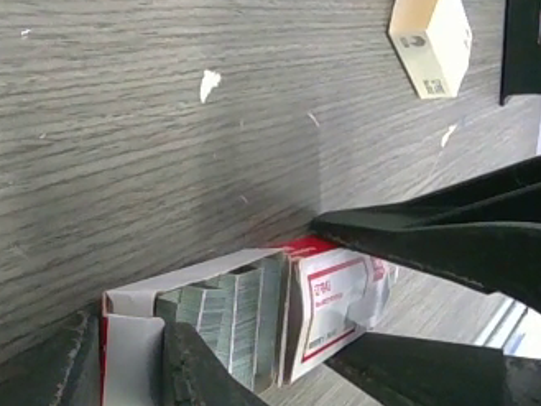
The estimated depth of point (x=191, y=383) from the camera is 10.3 cm.
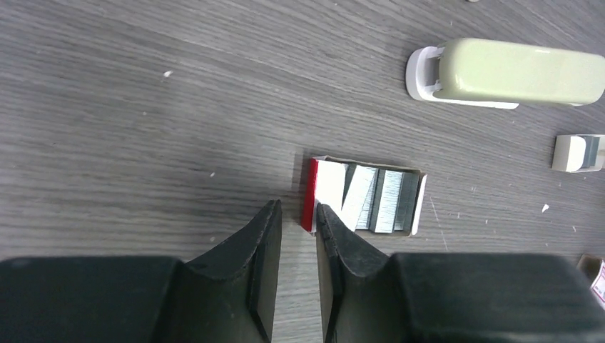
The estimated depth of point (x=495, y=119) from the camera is 22.2 cm.
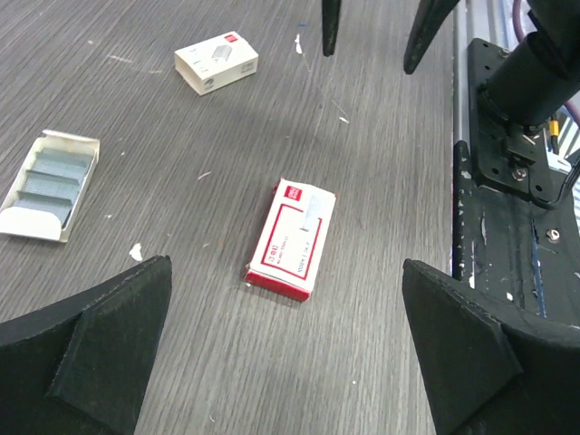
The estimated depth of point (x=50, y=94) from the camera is 24.9 cm.
